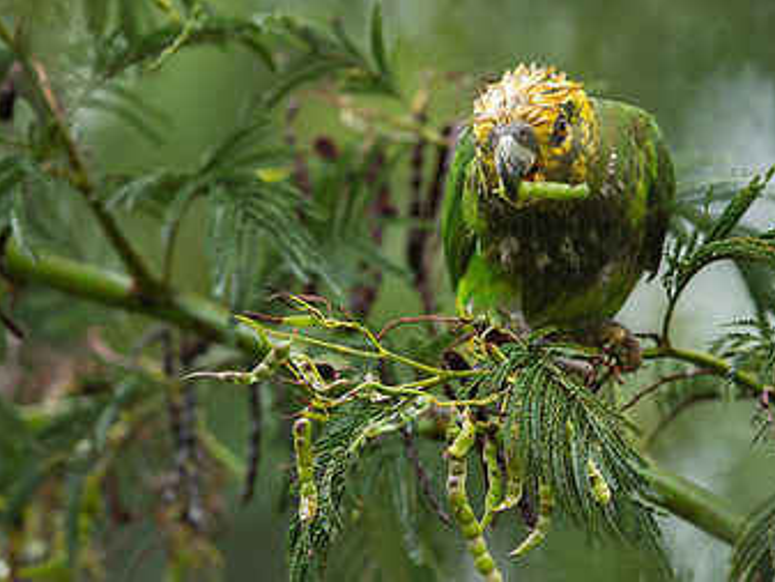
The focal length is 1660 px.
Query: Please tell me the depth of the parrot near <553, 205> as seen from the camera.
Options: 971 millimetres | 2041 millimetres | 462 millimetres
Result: 971 millimetres
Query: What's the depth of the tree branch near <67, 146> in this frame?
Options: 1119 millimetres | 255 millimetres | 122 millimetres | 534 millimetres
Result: 1119 millimetres
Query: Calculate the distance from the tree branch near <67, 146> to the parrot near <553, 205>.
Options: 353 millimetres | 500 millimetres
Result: 353 millimetres
